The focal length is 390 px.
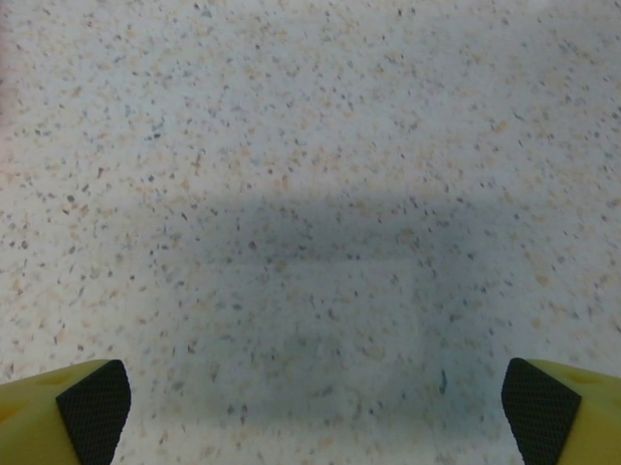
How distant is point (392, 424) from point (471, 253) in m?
0.072

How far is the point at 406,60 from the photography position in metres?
0.184

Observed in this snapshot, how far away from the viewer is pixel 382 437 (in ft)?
0.446

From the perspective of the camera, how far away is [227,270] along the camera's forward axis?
0.152 meters

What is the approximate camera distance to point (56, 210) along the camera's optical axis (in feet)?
0.519

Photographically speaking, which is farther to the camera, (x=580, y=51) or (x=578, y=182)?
(x=580, y=51)

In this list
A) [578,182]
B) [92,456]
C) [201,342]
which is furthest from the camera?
[578,182]

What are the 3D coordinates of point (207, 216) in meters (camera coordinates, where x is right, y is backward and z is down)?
(-0.042, -0.159, -0.006)

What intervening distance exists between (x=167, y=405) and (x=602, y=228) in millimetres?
184

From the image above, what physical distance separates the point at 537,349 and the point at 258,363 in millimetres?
104

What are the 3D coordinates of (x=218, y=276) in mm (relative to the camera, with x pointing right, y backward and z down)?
(-35, -152, 17)

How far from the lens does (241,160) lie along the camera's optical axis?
0.167 metres

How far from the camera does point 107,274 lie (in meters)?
0.151

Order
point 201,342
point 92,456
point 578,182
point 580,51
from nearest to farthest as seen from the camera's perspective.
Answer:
point 92,456 < point 201,342 < point 578,182 < point 580,51

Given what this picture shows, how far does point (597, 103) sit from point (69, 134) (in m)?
0.237

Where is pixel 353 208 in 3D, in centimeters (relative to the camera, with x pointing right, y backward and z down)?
(1.7, -16.1, -1.0)

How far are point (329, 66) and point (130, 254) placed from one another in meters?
0.120

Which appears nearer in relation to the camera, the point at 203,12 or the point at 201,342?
the point at 201,342

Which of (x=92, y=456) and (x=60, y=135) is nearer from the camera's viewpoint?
(x=92, y=456)

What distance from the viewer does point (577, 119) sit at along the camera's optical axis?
177 mm

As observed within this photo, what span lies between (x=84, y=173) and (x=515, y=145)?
0.185 m

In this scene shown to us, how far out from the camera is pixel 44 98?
17.4cm

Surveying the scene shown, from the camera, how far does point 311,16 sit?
0.626 feet
